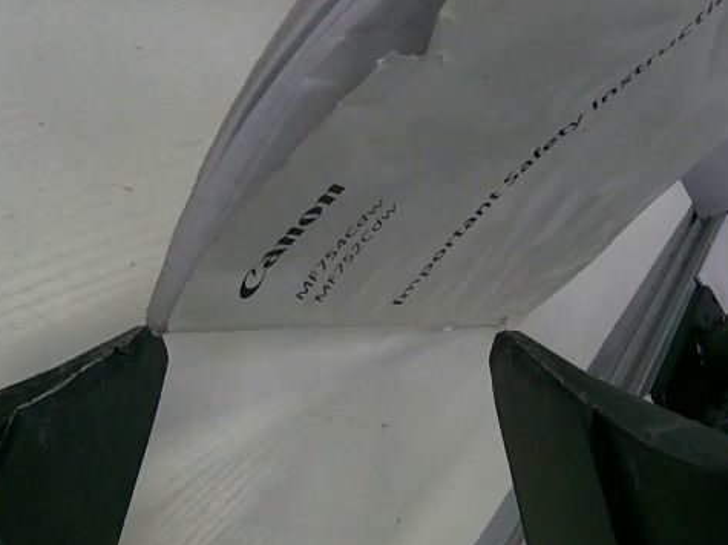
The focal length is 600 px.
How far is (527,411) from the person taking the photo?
12.1 centimetres

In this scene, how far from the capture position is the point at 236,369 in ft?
0.710

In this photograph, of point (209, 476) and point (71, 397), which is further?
point (209, 476)

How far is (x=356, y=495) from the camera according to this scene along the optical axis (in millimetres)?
232

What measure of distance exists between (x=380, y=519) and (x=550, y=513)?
0.470 feet

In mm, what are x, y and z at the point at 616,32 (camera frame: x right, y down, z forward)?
(61, -57, 145)

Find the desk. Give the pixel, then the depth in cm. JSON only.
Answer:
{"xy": [20, 132], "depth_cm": 19.3}

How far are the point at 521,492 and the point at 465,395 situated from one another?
17.2 cm

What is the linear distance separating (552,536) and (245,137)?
87 mm

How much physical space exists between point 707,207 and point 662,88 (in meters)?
0.614

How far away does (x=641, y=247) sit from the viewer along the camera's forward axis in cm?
51.1

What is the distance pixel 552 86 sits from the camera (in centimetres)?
14.7

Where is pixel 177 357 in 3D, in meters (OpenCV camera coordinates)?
(-0.064, 0.029, 0.203)

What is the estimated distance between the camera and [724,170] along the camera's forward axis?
2.253ft

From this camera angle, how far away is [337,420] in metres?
0.239

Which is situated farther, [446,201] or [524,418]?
[446,201]

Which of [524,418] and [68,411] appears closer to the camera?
[68,411]

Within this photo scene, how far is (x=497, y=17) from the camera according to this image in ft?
0.378
